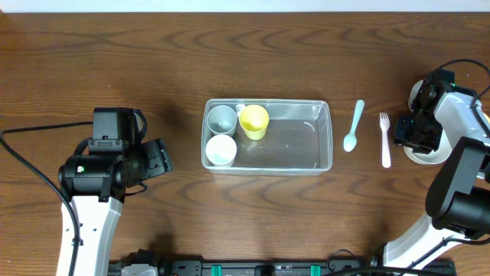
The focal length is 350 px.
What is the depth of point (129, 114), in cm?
54.6
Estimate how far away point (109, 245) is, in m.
0.456
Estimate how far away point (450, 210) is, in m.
0.487
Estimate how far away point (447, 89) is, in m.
0.641
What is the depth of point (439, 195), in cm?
50.6
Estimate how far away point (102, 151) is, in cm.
51.4
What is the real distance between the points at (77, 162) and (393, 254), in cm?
57.0
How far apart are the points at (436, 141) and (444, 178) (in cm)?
34.1
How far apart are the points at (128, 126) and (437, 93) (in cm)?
56.4
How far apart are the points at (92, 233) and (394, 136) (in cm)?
67.9
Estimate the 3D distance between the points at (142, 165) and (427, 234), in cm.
47.7
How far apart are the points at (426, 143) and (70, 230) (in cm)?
74.5
